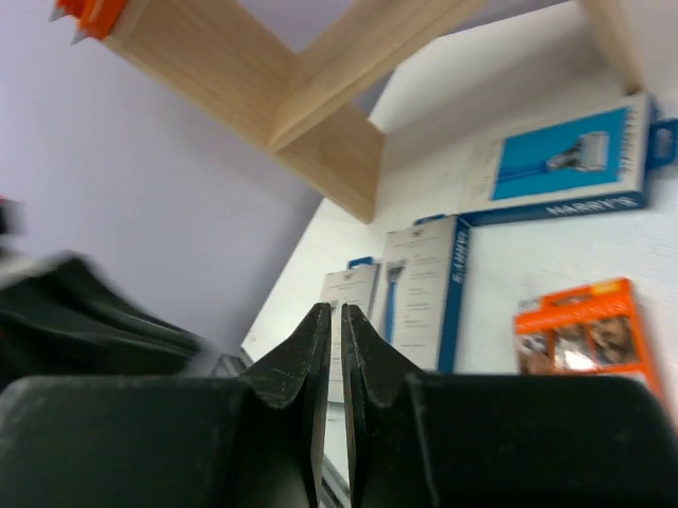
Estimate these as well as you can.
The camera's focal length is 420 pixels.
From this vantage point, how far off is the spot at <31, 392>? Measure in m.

0.033

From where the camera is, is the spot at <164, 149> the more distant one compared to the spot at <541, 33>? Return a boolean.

true

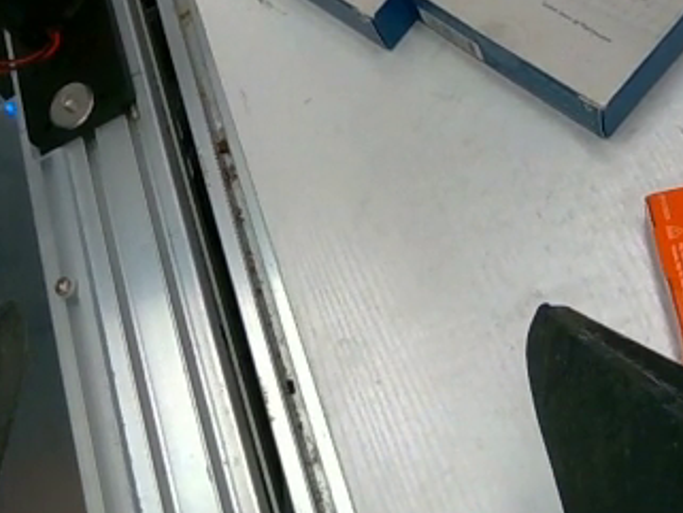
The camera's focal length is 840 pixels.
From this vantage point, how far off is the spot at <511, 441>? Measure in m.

0.352

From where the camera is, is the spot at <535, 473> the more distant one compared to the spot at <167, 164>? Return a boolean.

false

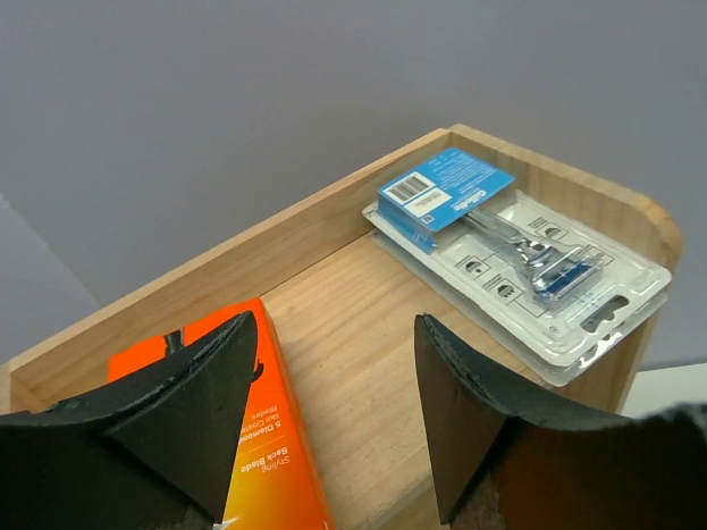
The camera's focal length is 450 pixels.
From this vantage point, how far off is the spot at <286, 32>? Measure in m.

0.369

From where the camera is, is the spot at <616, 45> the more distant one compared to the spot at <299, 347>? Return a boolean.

true

